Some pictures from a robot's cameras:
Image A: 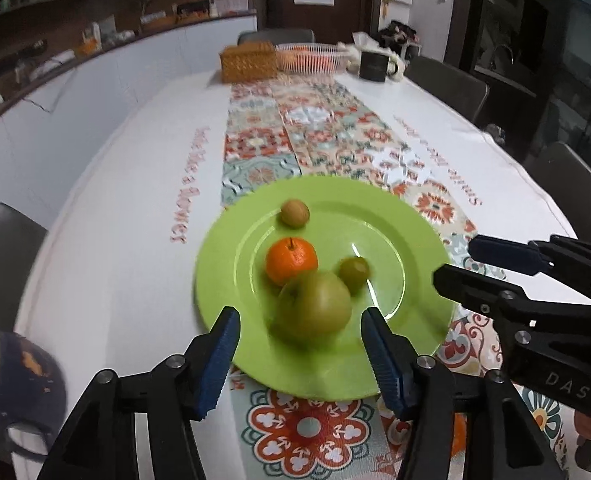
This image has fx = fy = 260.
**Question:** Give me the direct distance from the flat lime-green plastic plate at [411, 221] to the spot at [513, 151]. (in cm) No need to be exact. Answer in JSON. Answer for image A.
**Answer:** {"estimate_cm": 243}

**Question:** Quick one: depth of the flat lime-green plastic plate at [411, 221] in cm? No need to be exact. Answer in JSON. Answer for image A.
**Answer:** {"estimate_cm": 24}

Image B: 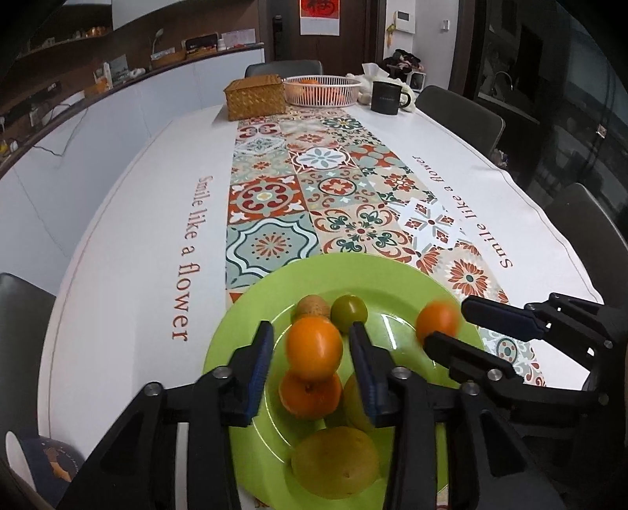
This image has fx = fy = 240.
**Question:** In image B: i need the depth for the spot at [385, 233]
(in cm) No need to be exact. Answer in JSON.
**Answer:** {"estimate_cm": 27}

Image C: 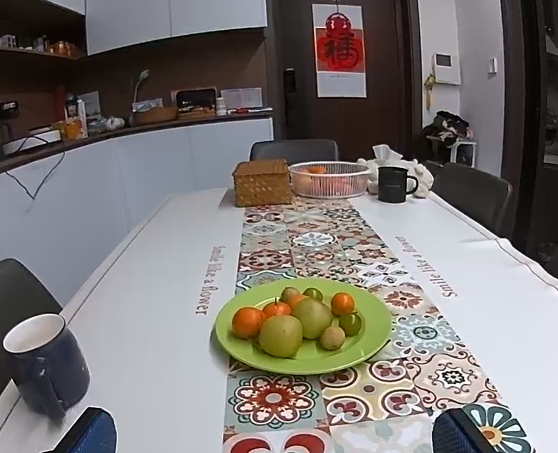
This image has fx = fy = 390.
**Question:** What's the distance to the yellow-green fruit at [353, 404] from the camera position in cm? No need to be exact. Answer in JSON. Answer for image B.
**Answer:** {"estimate_cm": 12}

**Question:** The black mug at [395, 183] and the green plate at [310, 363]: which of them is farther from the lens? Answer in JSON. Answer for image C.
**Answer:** {"estimate": "black mug"}

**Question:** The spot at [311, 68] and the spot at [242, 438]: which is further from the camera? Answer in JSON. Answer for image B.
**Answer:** {"estimate": "spot at [311, 68]"}

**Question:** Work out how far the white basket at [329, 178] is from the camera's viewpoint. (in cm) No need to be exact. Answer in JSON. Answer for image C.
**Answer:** {"estimate_cm": 111}

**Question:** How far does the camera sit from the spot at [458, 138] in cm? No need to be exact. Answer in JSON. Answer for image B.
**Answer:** {"estimate_cm": 51}

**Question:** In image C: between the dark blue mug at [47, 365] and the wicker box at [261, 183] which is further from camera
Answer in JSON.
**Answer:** {"estimate": "wicker box"}

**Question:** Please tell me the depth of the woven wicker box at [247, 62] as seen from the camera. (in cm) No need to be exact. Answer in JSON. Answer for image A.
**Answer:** {"estimate_cm": 59}

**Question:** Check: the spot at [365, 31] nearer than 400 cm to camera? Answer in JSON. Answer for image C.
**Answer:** {"estimate": true}

